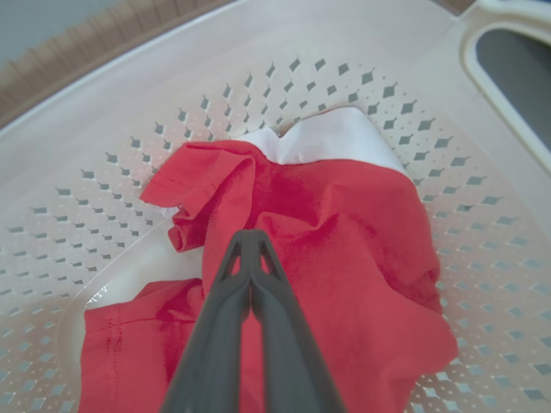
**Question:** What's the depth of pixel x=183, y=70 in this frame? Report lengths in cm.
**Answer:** 11.3

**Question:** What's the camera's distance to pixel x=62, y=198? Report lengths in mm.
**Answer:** 129

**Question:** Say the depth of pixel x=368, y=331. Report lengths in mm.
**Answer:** 119

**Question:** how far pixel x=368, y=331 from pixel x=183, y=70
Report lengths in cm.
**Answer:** 13.3

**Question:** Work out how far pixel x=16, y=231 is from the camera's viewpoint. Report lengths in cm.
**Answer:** 12.1

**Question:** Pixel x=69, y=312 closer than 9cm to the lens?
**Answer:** Nope.

